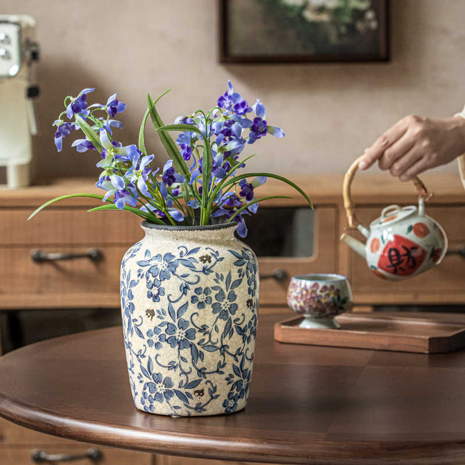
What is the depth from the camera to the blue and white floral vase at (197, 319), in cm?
176.7
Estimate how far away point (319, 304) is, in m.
2.168
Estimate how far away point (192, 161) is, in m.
1.781
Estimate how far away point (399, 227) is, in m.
2.180
